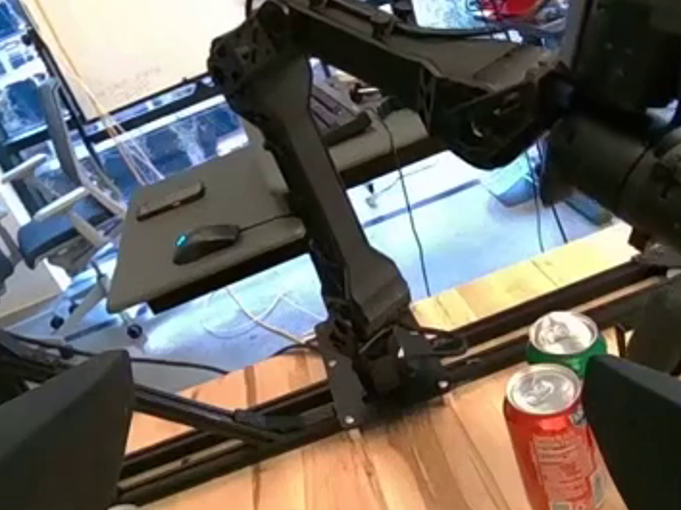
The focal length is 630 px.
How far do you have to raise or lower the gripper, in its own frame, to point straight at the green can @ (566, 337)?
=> 0.174 meters down
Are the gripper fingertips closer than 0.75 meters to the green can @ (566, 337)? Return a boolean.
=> True
